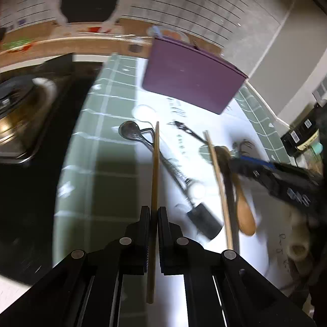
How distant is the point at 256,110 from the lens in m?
0.390

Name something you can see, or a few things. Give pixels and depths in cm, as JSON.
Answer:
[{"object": "metal spoon", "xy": [131, 131], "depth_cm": 20.0}]

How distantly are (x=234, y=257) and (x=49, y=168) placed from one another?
6.92 inches

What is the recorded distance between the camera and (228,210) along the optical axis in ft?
0.597

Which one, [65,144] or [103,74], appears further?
[103,74]

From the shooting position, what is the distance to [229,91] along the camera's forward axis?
10.23 inches

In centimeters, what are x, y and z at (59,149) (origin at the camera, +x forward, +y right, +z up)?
(14.7, -11.7, 1.7)

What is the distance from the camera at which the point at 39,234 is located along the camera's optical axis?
9.5 cm

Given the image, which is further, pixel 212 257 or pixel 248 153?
pixel 248 153

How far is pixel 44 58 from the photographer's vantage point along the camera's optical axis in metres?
0.257

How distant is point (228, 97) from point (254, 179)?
0.633 ft

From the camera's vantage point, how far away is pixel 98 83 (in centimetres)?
23.4

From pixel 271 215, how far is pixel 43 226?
319 millimetres

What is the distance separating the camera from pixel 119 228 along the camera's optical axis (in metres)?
0.131

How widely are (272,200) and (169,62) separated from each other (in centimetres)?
30.3

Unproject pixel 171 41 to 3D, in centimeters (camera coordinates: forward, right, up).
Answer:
(18.7, 1.7, 19.1)

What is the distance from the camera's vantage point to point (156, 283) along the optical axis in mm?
113

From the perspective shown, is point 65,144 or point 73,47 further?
point 73,47
